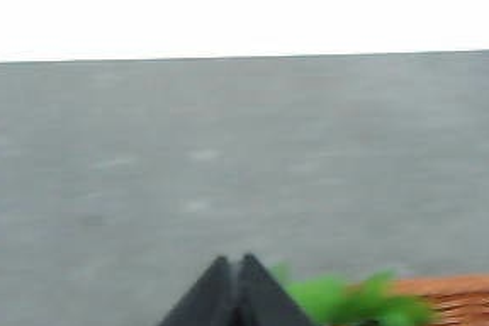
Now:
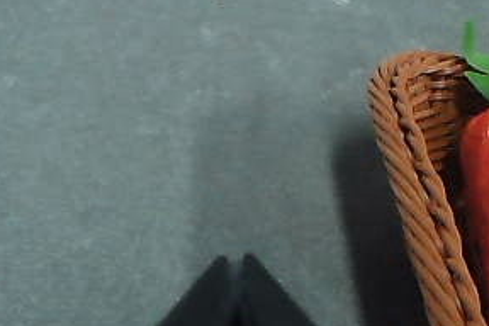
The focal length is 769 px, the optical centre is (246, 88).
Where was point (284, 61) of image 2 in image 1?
[153, 286]
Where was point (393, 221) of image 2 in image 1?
out of view
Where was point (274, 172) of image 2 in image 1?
out of view
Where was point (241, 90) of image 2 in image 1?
out of view
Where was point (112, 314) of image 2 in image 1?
out of view
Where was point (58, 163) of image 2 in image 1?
out of view
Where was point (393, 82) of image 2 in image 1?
out of view
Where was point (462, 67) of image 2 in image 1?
hidden
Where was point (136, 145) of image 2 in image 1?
out of view
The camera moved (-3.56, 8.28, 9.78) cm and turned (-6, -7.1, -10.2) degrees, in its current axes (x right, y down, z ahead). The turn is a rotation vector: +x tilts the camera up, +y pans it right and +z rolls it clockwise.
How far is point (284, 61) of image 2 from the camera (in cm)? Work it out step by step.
Match in image 1: (153, 286)
Lens distortion: small
Without the rotation = (153, 286) rotated by (6, 7.1, 10.2) degrees = (224, 190)
Parallax in y = 190 − 61 = 129 px
Pixels from centre = 190 − 88 = 102 px
Depth = (focal length × move down − pixels from centre × move ahead) / parallax = (769 × 8.28 − 102 × 9.78) / 129 = (6367.32 − 997.56) / 129 = 5369.76 / 129 = 41.6 cm
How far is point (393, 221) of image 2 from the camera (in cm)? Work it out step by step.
Match in image 1: out of view, so can't triangulate
Depth ≈ 32.4 cm
